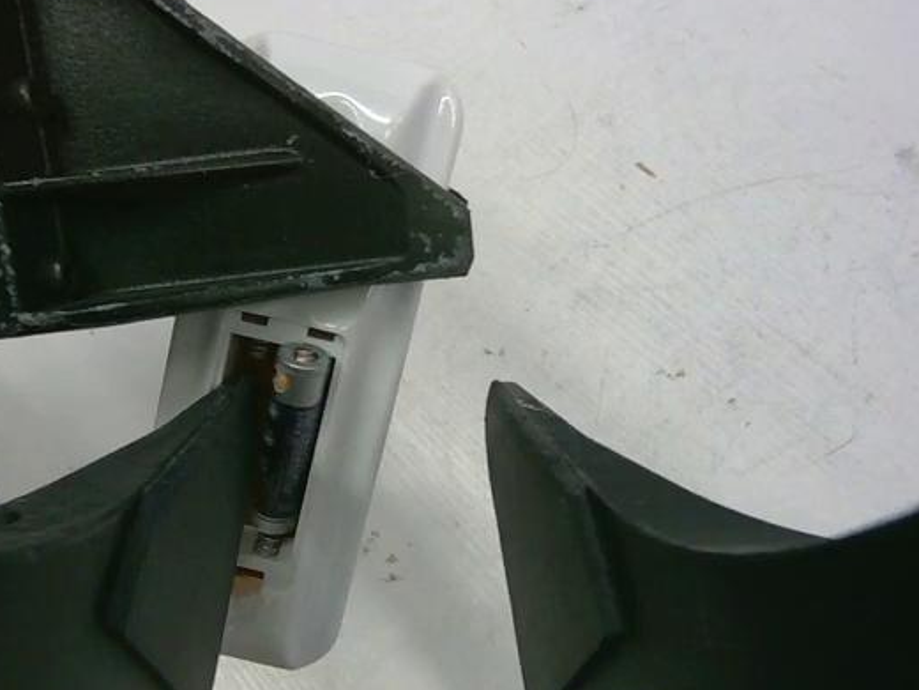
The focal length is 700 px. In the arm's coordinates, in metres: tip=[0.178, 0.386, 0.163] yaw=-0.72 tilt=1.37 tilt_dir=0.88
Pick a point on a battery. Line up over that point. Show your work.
Battery: at (301, 377)
Where the gripper would land: (367, 396)
Gap right in the picture ≈ -0.010 m
Gap up in the picture ≈ -0.002 m
Picture right, in the arm's axes = (cos(yaw), sin(yaw)) = (cos(-0.72), sin(-0.72)) = (0.752, -0.659)
Picture up, in the arm's axes = (-sin(yaw), cos(yaw)) = (0.659, 0.752)
Move = gap right · picture right + gap up · picture up = -0.010 · (0.752, -0.659) + (-0.002) · (0.659, 0.752) = (-0.009, 0.005) m
Goal = tip + move = (0.178, 0.386) + (-0.009, 0.005) = (0.169, 0.391) m
Distance to move = √((-0.009)² + 0.005²) = 0.010 m
Already lined up (within 0.02 m)? 0.010 < 0.02, so yes
